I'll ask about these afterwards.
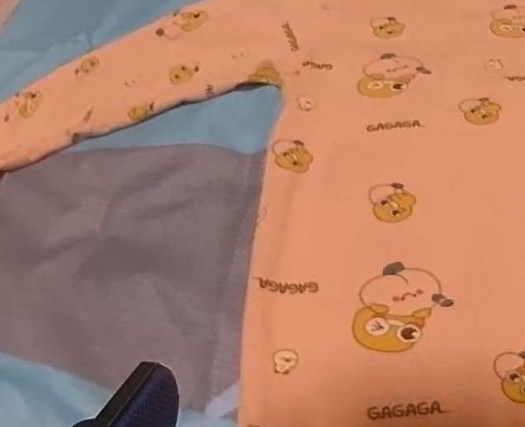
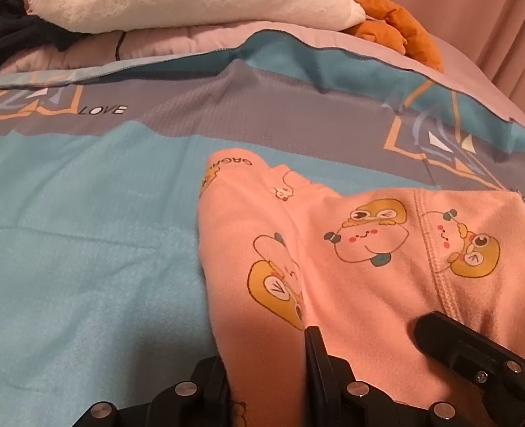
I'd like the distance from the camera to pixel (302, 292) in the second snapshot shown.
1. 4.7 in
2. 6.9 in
1
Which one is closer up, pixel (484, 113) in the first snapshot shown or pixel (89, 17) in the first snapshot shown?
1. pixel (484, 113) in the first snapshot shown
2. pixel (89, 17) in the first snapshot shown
1
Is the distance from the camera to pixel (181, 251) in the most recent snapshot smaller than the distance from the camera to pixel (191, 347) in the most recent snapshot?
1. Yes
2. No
2
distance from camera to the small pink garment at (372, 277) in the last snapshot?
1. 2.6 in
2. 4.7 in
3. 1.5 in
2
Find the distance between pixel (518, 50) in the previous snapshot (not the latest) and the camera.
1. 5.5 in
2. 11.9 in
2
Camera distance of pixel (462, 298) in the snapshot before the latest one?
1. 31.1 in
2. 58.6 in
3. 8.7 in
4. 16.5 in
3
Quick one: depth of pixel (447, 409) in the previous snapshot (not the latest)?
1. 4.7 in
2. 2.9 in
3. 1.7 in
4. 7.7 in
4
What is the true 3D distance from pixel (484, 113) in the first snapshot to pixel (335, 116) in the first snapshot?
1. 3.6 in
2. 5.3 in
1
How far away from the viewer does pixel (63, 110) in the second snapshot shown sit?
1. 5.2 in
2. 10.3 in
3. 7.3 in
2
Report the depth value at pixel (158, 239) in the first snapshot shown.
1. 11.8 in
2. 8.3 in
1
